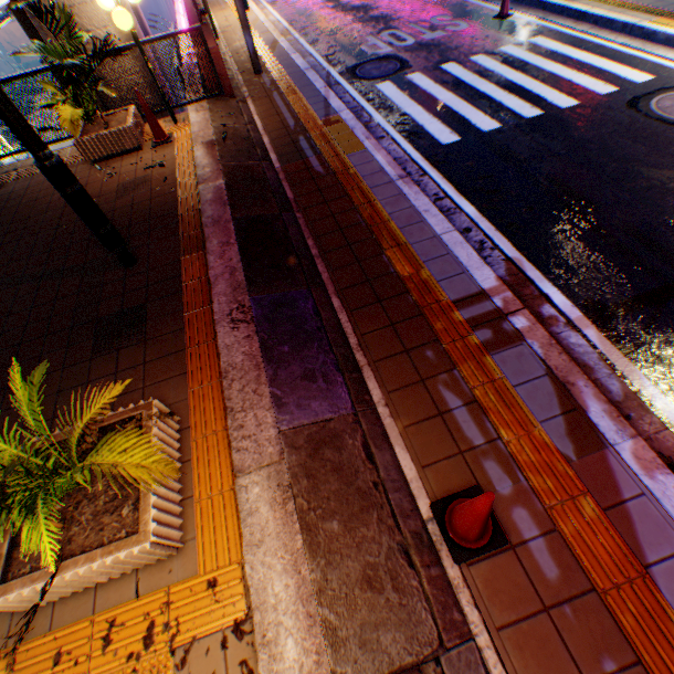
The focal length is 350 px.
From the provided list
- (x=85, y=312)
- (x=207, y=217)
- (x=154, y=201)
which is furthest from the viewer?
(x=154, y=201)

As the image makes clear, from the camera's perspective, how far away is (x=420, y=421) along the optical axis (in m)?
2.98

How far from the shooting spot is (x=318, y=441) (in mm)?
2854

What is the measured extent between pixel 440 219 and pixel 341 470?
130 inches

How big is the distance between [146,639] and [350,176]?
217 inches

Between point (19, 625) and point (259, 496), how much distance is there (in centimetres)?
175

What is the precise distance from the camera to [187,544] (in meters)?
2.54

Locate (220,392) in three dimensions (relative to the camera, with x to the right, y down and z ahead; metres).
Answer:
(-1.06, 0.51, 3.21)

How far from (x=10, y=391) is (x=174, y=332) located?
1.71 m

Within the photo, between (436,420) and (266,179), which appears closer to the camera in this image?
(436,420)

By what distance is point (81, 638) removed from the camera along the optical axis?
2303mm

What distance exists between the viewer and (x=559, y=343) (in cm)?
343

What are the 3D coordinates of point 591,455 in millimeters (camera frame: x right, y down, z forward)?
(1895, 883, 2639)

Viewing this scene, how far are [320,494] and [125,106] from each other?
8.51 meters

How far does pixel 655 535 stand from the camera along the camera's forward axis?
7.59 ft

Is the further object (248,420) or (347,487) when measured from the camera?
(248,420)

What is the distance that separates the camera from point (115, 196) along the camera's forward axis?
18.8 feet

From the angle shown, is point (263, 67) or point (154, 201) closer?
point (154, 201)

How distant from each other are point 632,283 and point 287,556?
166 inches

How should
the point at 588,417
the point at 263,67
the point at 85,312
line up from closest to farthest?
the point at 588,417 → the point at 85,312 → the point at 263,67

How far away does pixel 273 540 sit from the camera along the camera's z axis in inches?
95.0

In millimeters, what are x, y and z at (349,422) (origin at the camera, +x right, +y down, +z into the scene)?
(107, 720, 2984)

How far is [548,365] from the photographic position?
3.11m
